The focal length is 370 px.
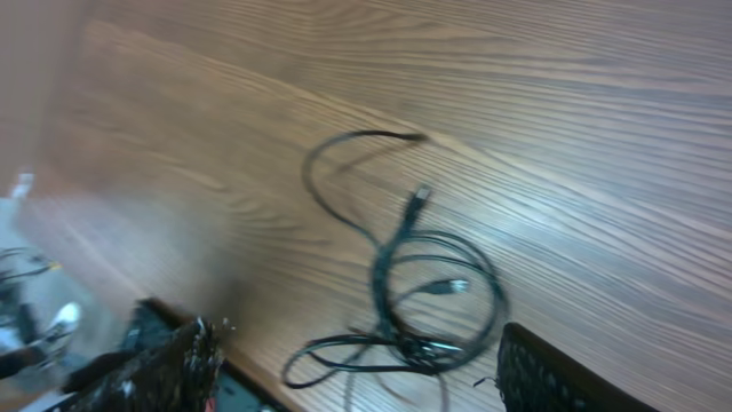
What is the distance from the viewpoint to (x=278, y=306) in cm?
46.6

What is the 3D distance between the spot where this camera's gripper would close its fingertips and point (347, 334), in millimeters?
352

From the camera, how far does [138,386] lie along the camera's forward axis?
6.1cm

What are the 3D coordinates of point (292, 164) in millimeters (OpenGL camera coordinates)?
(-92, 52, -482)

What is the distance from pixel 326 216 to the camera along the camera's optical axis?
45.4 centimetres

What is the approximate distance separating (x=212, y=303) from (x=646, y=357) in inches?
19.31

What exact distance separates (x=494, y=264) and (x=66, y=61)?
836 mm

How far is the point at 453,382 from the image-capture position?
37.8cm

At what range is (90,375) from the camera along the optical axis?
0.34 metres

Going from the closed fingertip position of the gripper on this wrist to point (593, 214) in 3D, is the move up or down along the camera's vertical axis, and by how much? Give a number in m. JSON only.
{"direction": "up", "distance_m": 0.025}

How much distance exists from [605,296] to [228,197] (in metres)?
0.46

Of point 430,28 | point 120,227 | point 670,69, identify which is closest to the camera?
point 670,69

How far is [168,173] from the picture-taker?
22.28 inches

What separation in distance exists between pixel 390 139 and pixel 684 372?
34.6 cm

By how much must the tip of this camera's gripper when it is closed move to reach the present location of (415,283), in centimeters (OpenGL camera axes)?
(5.8, -5.1, -31.0)

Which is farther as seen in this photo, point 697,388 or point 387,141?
point 387,141

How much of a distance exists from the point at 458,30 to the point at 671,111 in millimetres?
223

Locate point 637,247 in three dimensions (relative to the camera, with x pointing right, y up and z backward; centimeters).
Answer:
(24.8, -3.9, -33.2)

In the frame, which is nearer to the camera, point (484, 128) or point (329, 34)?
point (484, 128)

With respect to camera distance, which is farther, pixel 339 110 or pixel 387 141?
pixel 339 110

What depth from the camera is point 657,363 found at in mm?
318

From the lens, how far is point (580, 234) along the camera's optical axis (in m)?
0.35

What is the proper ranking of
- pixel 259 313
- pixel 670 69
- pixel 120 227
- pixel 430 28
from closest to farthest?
pixel 670 69, pixel 430 28, pixel 259 313, pixel 120 227

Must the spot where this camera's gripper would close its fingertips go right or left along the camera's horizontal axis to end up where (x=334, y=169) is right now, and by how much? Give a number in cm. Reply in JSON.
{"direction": "left", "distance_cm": 3.5}

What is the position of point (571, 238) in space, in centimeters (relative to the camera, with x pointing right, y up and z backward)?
(19.9, -3.3, -35.3)

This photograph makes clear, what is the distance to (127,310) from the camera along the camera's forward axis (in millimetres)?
565

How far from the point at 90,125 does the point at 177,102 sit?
0.21m
